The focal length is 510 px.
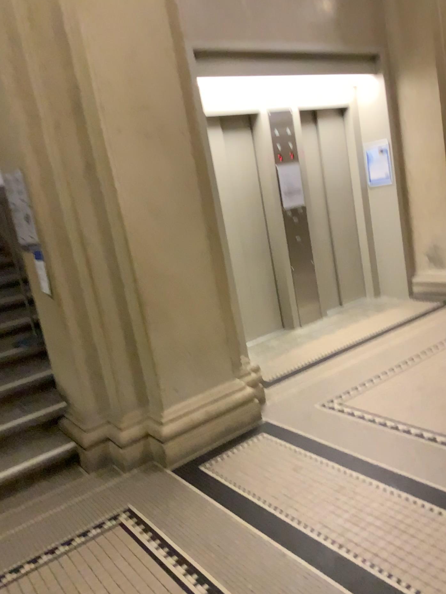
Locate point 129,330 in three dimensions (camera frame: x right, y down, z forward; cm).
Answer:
(-55, 20, 299)

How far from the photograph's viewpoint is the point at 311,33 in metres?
4.73

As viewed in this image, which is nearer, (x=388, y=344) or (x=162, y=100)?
(x=162, y=100)

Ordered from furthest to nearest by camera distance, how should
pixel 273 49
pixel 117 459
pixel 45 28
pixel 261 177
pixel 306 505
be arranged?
pixel 261 177, pixel 273 49, pixel 117 459, pixel 45 28, pixel 306 505

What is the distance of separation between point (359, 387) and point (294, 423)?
0.61 m

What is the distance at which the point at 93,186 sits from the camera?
284cm

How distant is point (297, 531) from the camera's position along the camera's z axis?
2.16 m

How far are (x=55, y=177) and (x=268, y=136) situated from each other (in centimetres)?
265

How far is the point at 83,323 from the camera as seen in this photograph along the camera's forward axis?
119 inches

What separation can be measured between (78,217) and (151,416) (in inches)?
48.3

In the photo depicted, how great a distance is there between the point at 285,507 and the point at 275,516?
8cm

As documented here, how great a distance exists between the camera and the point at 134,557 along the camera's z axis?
7.22 ft

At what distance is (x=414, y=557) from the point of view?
1.90 m

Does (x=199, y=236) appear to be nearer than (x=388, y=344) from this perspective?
Yes

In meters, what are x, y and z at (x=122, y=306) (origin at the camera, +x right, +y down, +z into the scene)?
(-0.59, 0.05, 2.97)

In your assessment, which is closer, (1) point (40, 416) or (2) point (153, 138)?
(2) point (153, 138)

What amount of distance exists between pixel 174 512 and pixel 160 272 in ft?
4.23

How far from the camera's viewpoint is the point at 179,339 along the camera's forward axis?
3.05 meters

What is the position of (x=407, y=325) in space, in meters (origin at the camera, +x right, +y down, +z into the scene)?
(1.68, 0.26, 4.60)

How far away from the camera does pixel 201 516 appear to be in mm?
2389

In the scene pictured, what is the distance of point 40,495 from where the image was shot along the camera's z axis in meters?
2.87

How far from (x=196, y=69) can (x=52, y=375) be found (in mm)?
2657

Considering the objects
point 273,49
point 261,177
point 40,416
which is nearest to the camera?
point 40,416
